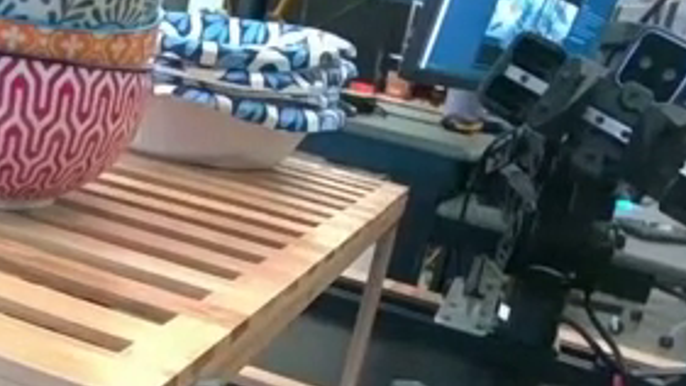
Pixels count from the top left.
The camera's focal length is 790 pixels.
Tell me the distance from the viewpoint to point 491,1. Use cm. That's 113.0 cm.
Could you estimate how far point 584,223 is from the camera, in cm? Estimated at 71.8 cm.
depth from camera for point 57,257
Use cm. About 23.7 cm.
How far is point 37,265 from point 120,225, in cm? My estimate is 6.0 cm.
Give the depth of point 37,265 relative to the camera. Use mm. About 226 mm from the camera.
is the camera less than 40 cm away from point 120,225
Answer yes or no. Yes
